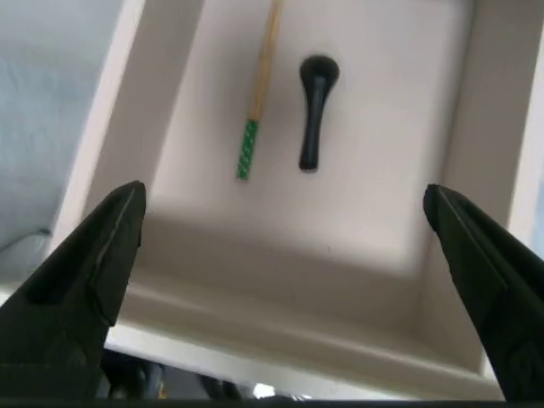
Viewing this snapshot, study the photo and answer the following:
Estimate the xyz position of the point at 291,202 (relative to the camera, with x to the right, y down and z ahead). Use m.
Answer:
(0.023, -0.002, 0.439)

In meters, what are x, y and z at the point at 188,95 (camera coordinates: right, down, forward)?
(-0.102, -0.132, 0.447)

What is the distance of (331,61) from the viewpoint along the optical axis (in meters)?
0.449

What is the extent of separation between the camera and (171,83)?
0.418 metres

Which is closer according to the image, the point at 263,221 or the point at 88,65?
the point at 263,221

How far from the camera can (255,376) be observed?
0.809ft

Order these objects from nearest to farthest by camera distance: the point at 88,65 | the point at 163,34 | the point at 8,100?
the point at 163,34 → the point at 88,65 → the point at 8,100

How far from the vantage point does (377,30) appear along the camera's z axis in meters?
0.458

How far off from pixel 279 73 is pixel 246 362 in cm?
34.3

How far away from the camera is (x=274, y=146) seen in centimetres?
44.9

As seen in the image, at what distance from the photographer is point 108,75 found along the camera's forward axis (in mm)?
297

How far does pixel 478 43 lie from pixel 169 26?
337 millimetres

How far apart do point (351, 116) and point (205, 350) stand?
0.325m

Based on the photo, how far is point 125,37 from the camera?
30.4 centimetres

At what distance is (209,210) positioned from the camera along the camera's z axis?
435 mm

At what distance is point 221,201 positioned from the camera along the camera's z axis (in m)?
0.437

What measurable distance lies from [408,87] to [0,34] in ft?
2.093

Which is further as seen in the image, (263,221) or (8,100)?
(8,100)

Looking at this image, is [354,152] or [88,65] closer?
[354,152]

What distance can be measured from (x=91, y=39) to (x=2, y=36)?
0.194 meters

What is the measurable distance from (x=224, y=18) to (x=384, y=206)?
0.989 ft

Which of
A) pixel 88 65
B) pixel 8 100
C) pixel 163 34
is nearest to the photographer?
pixel 163 34

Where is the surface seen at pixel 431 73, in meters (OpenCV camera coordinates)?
(0.193, -0.159, 0.454)
